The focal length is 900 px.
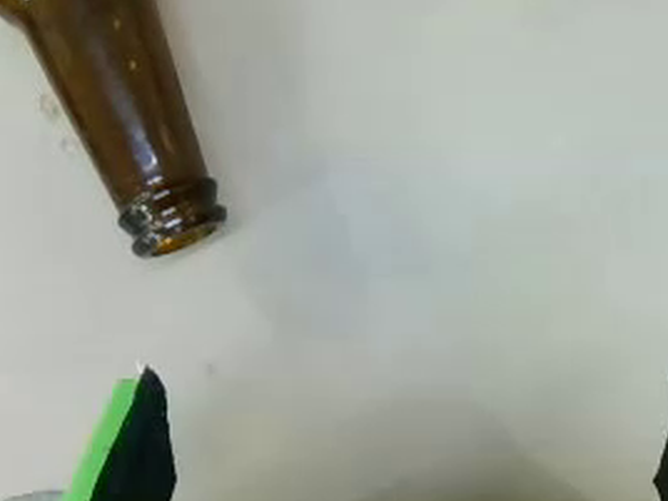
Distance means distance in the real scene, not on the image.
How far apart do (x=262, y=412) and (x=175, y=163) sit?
0.074 meters

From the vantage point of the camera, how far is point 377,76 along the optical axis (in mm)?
248

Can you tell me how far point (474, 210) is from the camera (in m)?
0.241

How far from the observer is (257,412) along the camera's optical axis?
0.250 meters

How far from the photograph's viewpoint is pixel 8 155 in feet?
0.883

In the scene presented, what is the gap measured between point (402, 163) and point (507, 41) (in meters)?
0.045

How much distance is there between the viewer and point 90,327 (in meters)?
0.261

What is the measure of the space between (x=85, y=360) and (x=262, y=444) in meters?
0.059

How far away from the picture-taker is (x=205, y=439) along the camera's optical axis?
0.828 feet

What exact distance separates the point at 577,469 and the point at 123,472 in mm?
151

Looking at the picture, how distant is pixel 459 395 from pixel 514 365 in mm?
17

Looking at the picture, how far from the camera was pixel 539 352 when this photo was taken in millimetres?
236

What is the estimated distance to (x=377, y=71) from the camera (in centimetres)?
24.8

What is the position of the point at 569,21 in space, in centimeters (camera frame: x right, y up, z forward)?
(6.6, 6.4, 23.9)

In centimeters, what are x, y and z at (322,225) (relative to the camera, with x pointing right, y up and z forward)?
(-0.3, 0.7, 24.9)

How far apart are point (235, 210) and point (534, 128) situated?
87 mm

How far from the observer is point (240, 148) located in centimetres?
25.4

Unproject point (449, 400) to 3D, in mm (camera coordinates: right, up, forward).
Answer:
(31, -41, 240)
